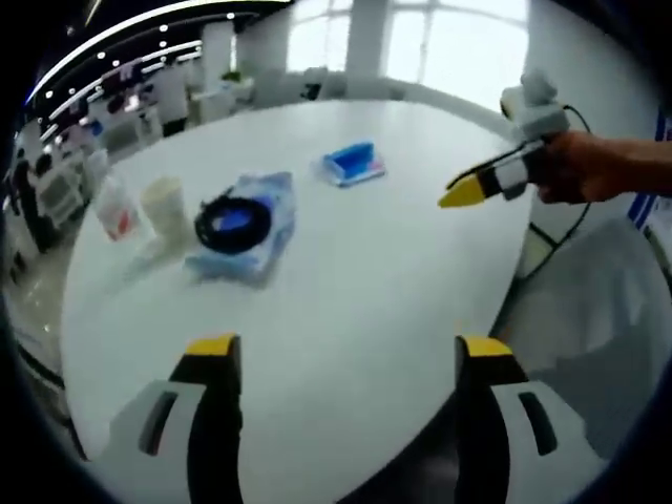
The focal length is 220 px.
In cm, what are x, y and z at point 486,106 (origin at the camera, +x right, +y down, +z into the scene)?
(143.1, -142.6, 156.3)

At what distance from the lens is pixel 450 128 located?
37.98 inches

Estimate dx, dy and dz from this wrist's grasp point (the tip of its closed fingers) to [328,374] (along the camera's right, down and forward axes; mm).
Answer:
(-12, 61, 50)

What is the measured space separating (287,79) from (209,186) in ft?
8.537

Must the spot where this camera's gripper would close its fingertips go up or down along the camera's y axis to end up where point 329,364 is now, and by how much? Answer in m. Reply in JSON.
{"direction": "down", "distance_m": 0.054}

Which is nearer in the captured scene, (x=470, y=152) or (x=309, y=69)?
(x=470, y=152)

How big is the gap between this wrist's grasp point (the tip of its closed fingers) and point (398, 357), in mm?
99

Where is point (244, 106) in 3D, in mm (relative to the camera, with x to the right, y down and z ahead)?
(-1427, -2010, 2466)

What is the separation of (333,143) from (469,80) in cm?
218.3

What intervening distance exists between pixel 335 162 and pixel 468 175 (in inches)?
10.38

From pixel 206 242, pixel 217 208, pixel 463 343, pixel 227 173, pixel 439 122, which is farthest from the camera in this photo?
pixel 439 122

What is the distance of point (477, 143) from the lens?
837 mm

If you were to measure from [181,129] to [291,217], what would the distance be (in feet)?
8.759

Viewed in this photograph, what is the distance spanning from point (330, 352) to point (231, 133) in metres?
0.748

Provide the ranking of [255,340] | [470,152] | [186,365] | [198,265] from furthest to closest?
[470,152], [198,265], [255,340], [186,365]

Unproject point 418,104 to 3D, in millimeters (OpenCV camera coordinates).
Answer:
(623, -1211, 1524)

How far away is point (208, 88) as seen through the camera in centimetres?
235.3

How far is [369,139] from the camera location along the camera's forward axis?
614 millimetres

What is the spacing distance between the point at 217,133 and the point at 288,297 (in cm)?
72.9

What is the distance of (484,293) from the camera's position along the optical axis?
247 mm

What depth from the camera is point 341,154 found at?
405 mm

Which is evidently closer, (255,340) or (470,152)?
(255,340)

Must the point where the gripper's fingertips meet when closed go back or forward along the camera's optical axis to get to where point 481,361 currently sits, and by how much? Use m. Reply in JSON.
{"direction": "back", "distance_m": 0.049}

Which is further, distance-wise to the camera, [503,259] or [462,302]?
[503,259]

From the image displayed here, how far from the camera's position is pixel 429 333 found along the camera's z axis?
0.208 metres

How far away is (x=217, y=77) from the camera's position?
7.523 ft

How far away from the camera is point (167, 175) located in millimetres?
406
